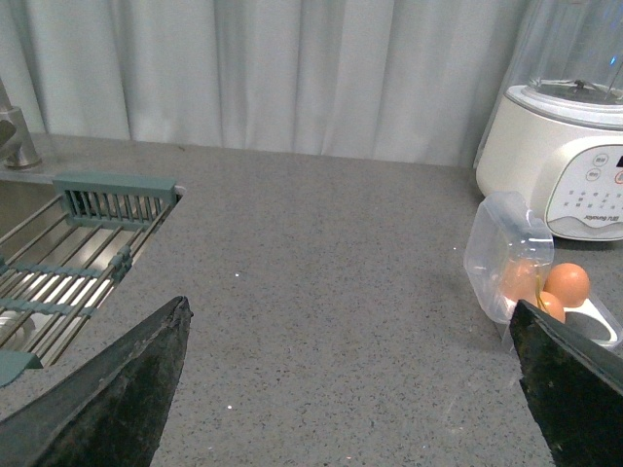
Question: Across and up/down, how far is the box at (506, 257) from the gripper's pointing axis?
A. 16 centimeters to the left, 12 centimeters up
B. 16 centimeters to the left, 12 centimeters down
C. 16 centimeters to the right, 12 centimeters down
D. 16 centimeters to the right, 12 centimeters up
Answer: C.

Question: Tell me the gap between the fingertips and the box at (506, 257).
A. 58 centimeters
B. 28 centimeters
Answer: B.

